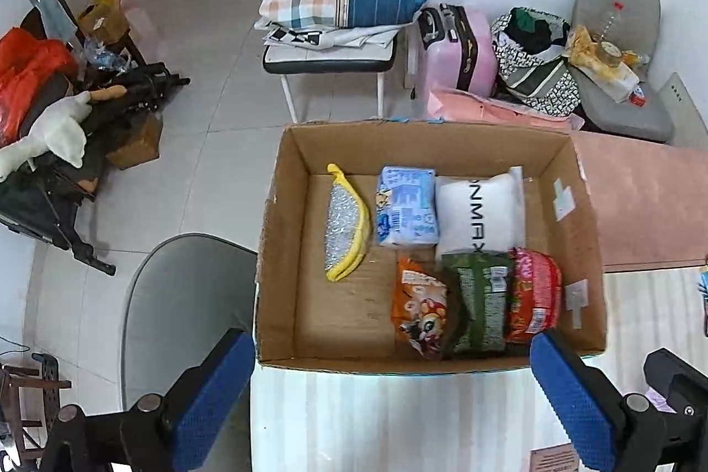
[INFO] estimated width of the blue-white pack located at (x=405, y=191): 7.1 cm
[INFO] nearer to lens (the cardboard box located at (x=138, y=149) / the white pillow pack located at (x=482, y=216)): the white pillow pack
